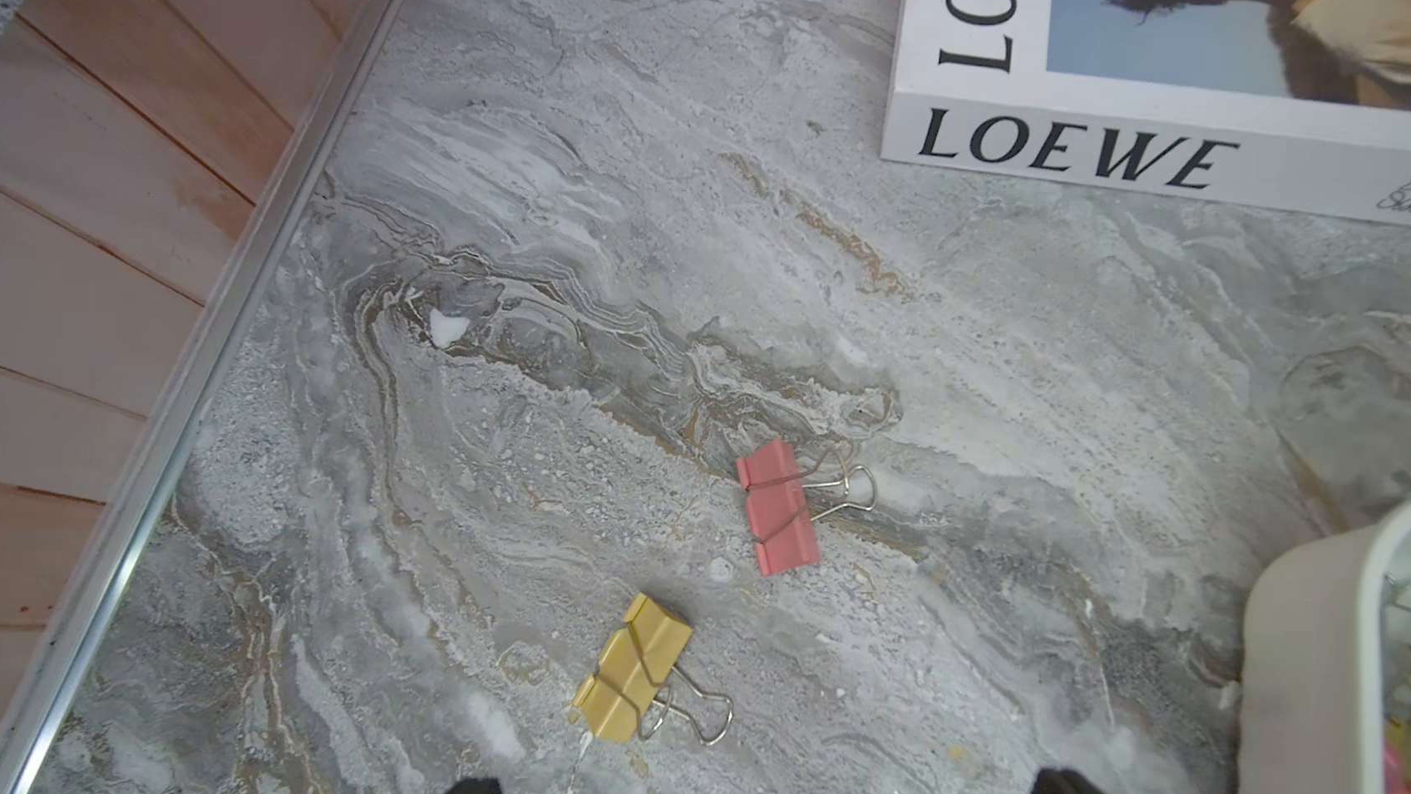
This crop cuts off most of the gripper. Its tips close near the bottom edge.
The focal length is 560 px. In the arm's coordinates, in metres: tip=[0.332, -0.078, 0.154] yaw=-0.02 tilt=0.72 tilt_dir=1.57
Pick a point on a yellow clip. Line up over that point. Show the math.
Yellow clip: at (632, 690)
Spot straight below the gripper: (774, 695)
Offset right in the image ≈ -0.055 m
Offset up in the image ≈ 0.004 m
Image right, in the arm's axes = (cos(yaw), sin(yaw)) = (cos(-0.02), sin(-0.02)) = (1.000, -0.020)
Image up, in the arm's axes = (-sin(yaw), cos(yaw)) = (0.020, 1.000)
Move = offset right × image right + offset up × image up = -0.055 × (1.000, -0.020) + 0.004 × (0.020, 1.000) = (-0.055, 0.005) m
Goal = tip + move = (0.332, -0.078) + (-0.055, 0.005) = (0.277, -0.073) m
Length of the move = √((-0.055)² + 0.005²) = 0.055 m
Lined up to begin with (within 0.02 m)? 0.055 ≥ 0.02, so no
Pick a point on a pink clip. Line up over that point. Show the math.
Pink clip: at (775, 509)
Spot straight below the gripper: (774, 695)
Offset right in the image ≈ 0.002 m
Offset up in the image ≈ 0.071 m
Image right, in the arm's axes = (cos(yaw), sin(yaw)) = (cos(-0.02), sin(-0.02)) = (1.000, -0.020)
Image up, in the arm's axes = (-sin(yaw), cos(yaw)) = (0.020, 1.000)
Move = offset right × image right + offset up × image up = 0.002 × (1.000, -0.020) + 0.071 × (0.020, 1.000) = (0.003, 0.071) m
Goal = tip + move = (0.332, -0.078) + (0.003, 0.071) = (0.335, -0.007) m
Length of the move = √(0.003² + 0.071²) = 0.071 m
Lined up to begin with (within 0.02 m)? 0.071 ≥ 0.02, so no
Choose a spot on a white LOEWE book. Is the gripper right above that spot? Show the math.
White LOEWE book: at (1193, 155)
Spot straight below the gripper: (774, 695)
Offset right in the image ≈ 0.192 m
Offset up in the image ≈ 0.217 m
Image right, in the arm's axes = (cos(yaw), sin(yaw)) = (cos(-0.02), sin(-0.02)) = (1.000, -0.020)
Image up, in the arm's axes = (-sin(yaw), cos(yaw)) = (0.020, 1.000)
Move = offset right × image right + offset up × image up = 0.192 × (1.000, -0.020) + 0.217 × (0.020, 1.000) = (0.196, 0.213) m
Goal = tip + move = (0.332, -0.078) + (0.196, 0.213) = (0.528, 0.135) m
Length of the move = √(0.196² + 0.213²) = 0.289 m
Lined up (within 0.02 m)? 0.289 ≥ 0.02, so no
